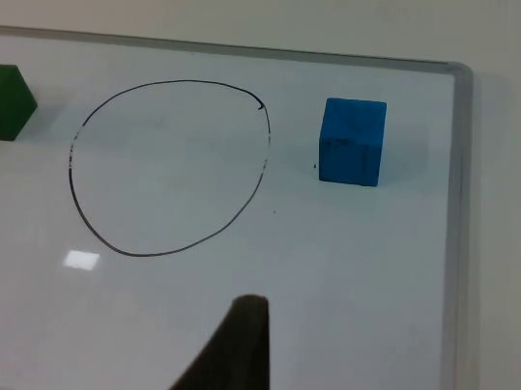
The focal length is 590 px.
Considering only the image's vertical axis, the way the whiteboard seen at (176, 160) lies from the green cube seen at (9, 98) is down.
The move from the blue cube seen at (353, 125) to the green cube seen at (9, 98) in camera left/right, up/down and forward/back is 0.297 m to the left, 0.029 m up and 0.076 m forward.
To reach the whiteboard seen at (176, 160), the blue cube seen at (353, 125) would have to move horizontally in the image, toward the left.
